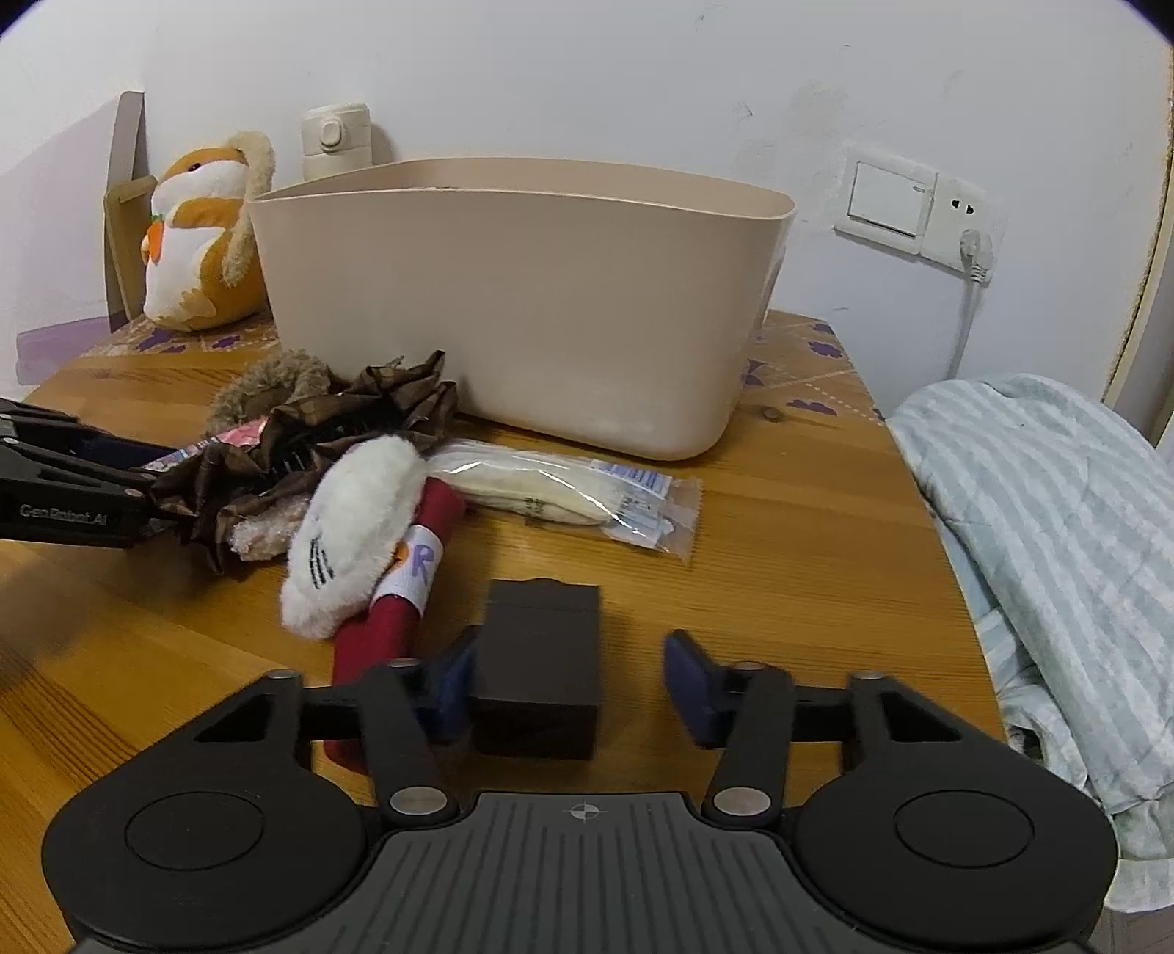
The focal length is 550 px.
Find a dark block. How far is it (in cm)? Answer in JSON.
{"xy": [536, 677], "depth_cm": 11.5}
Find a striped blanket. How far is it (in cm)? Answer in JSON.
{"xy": [1049, 498], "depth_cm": 24.6}
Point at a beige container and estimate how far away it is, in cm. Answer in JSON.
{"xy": [593, 303], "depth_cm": 20.2}
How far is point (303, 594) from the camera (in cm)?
14.1
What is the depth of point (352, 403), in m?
0.203
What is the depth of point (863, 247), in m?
0.411
